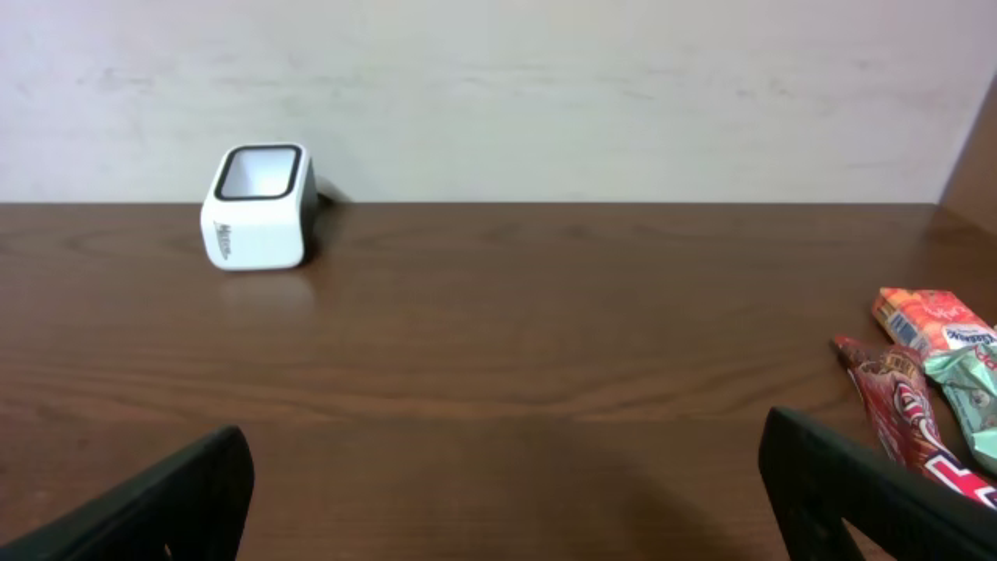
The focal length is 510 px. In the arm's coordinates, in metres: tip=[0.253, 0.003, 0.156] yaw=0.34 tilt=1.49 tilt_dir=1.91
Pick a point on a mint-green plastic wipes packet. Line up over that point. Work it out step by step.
Mint-green plastic wipes packet: pixel (960, 368)
Where the gripper would land: below the image
Gap right in the image: about 0.305 m
Gap up in the image: about 0.194 m
Image right, in the arm's axes = (cos(yaw), sin(yaw)) = (cos(0.34), sin(0.34)) = (0.943, 0.333)
Image up, in the arm's axes = (-sin(yaw), cos(yaw)) = (-0.333, 0.943)
Move = gap right * image right + gap up * image up = 0.305 * (0.943, 0.333) + 0.194 * (-0.333, 0.943) = (0.223, 0.285) m
Target = tip + move = (0.253, 0.003) + (0.223, 0.285) = (0.476, 0.288) m
Length of the move = sqrt(0.223^2 + 0.285^2) = 0.362 m
Lined up before the move (within 0.02 m)? 0.362 >= 0.02, so no
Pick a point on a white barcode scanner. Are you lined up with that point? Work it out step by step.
White barcode scanner: pixel (260, 203)
Where the gripper would land: below the image
Gap right in the image: about -0.214 m
Gap up in the image: about 0.364 m
Image right, in the arm's axes = (cos(yaw), sin(yaw)) = (cos(0.34), sin(0.34)) = (0.943, 0.333)
Image up, in the arm's axes = (-sin(yaw), cos(yaw)) = (-0.333, 0.943)
Move = gap right * image right + gap up * image up = -0.214 * (0.943, 0.333) + 0.364 * (-0.333, 0.943) = (-0.323, 0.272) m
Target = tip + move = (0.253, 0.003) + (-0.323, 0.272) = (-0.070, 0.275) m
Length of the move = sqrt((-0.323)^2 + 0.272^2) = 0.422 m
Lined up (within 0.02 m)? 0.422 >= 0.02, so no
